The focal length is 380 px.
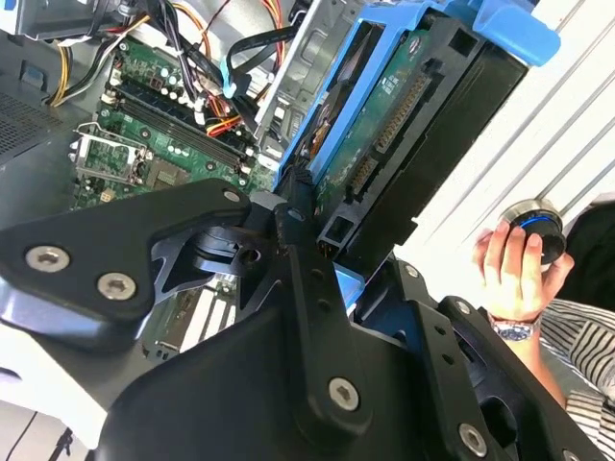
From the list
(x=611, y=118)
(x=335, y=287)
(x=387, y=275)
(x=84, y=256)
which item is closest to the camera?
(x=84, y=256)

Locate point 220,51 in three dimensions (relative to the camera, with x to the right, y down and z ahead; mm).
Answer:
(-84, -176, 375)

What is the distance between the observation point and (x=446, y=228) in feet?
1.558

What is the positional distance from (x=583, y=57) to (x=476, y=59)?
0.386m

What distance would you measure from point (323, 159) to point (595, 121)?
1.330 ft

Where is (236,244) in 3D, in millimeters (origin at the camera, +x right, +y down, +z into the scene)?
(-20, 4, 109)

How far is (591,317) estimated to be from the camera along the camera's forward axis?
0.706 m

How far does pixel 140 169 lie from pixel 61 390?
1.309 ft

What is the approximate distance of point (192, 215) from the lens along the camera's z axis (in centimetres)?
9.3

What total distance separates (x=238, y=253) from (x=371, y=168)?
4.5 cm

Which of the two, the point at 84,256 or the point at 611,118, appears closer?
the point at 84,256

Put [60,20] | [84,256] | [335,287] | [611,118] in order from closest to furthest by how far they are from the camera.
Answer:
1. [84,256]
2. [335,287]
3. [60,20]
4. [611,118]

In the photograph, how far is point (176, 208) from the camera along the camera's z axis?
92 mm

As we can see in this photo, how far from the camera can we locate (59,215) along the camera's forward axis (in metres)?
0.073

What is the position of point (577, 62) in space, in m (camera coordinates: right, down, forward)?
(0.269, -0.164, 0.373)

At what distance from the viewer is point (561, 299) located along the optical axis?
2.501ft

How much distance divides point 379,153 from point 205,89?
0.847 ft

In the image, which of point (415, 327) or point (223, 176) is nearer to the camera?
point (415, 327)

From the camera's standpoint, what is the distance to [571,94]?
0.388 metres

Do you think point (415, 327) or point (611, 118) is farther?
point (611, 118)

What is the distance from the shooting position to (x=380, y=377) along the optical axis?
0.078 metres

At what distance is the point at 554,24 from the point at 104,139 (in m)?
0.456

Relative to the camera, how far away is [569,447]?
78 mm
